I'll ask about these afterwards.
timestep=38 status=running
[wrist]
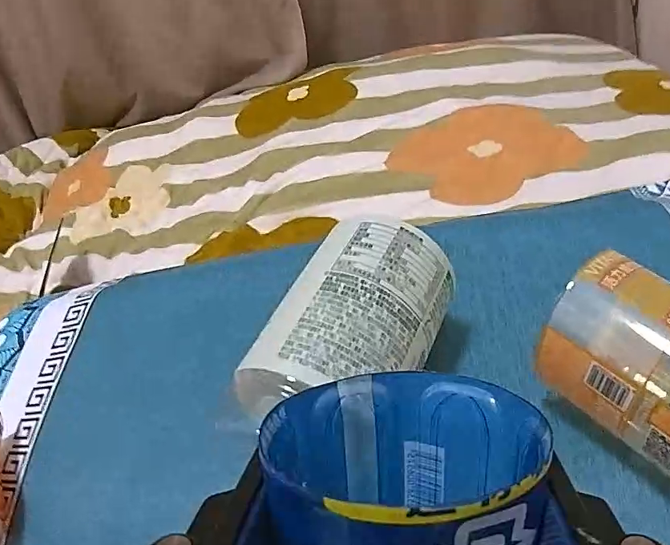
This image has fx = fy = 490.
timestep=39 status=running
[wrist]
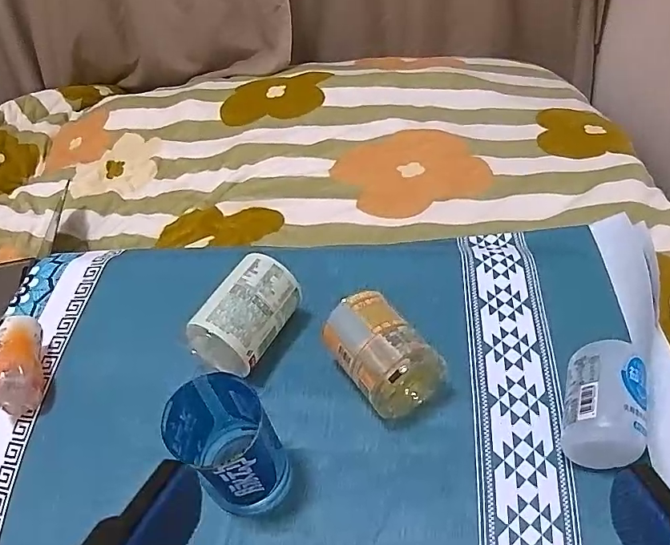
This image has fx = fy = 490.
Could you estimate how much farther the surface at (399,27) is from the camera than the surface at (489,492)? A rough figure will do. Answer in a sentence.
From the camera, the surface at (399,27) is more distant than the surface at (489,492) by 42 inches.
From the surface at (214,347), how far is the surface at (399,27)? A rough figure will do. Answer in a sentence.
Taking depth into account, the surface at (214,347) and the surface at (399,27) are 52 inches apart.
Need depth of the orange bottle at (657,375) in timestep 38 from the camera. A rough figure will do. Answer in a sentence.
The orange bottle at (657,375) in timestep 38 has a depth from the camera of 5 inches.
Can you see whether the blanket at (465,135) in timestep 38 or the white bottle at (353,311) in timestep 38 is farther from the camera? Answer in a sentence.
Given the blanket at (465,135) in timestep 38 and the white bottle at (353,311) in timestep 38, the farther one from the lens is the blanket.
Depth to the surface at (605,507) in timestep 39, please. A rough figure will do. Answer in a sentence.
The camera sees the surface at (605,507) in timestep 39 at a depth of 11 inches.
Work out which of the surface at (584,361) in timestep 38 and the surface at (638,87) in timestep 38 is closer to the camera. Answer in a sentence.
In the depth comparison of the surface at (584,361) in timestep 38 and the surface at (638,87) in timestep 38, the closer one is the surface at (584,361) in timestep 38.
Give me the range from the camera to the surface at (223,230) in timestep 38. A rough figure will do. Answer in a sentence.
The depth at the surface at (223,230) in timestep 38 is 29 inches.
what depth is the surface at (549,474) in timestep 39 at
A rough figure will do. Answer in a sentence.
In camera coordinates, the surface at (549,474) in timestep 39 has a depth of 12 inches.
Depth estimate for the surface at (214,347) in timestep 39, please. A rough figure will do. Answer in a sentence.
In camera coordinates, the surface at (214,347) in timestep 39 has a depth of 14 inches.
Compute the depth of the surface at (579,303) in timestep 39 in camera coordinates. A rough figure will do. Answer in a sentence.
The estimated depth of the surface at (579,303) in timestep 39 from the camera is 16 inches.
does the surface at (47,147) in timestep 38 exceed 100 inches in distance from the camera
no
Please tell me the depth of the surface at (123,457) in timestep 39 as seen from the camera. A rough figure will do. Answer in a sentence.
Looking through the camera, the surface at (123,457) in timestep 39 is about 14 inches away.
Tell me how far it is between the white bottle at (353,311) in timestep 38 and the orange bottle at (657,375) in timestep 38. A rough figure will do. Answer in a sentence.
The direct distance between the white bottle at (353,311) in timestep 38 and the orange bottle at (657,375) in timestep 38 works out to 4 inches.
